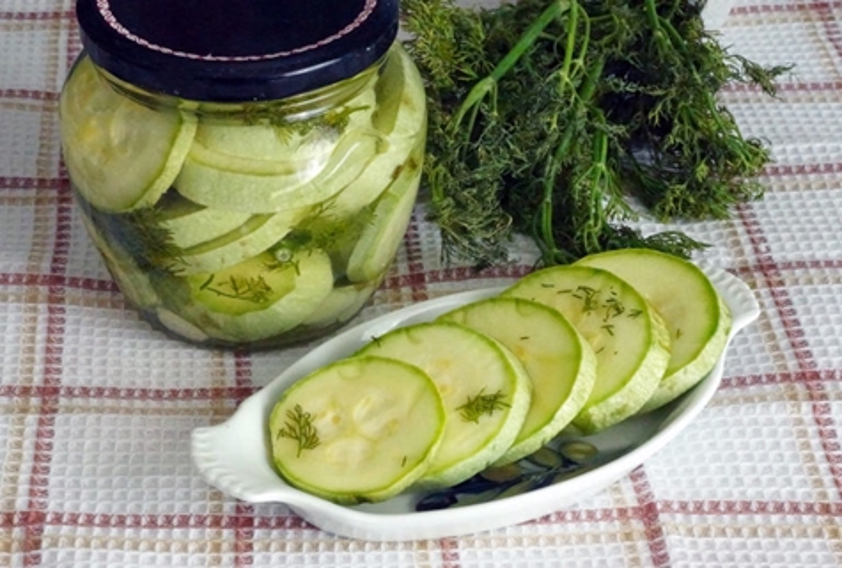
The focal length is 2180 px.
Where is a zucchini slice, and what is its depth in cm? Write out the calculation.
Position in the image: (357, 430)
Edge pixels: (272, 453), (442, 407)
Size in the image = √((442 − 272)² + (453 − 407)²) = 176 px
True size ≈ 6.3 cm
Depth = focal length × true size / size in the image = 2180 × 6.3 / 176 = 78.0 cm
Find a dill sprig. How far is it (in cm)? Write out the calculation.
Position in the image: (238, 288)
Edge pixels: (201, 284), (272, 291)
Size in the image = √((272 − 201)² + (291 − 284)²) = 71 px
True size ≈ 2.7 cm
Depth = focal length × true size / size in the image = 2180 × 2.7 / 71 = 82.9 cm
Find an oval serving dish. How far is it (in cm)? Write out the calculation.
Position in the image: (399, 515)
Edge pixels: (202, 473), (713, 393)
Size in the image = √((713 − 202)² + (473 − 393)²) = 517 px
True size ≈ 18.5 cm
Depth = focal length × true size / size in the image = 2180 × 18.5 / 517 = 78.0 cm
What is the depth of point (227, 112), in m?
0.79
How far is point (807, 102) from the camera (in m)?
1.07
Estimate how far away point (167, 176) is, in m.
0.80
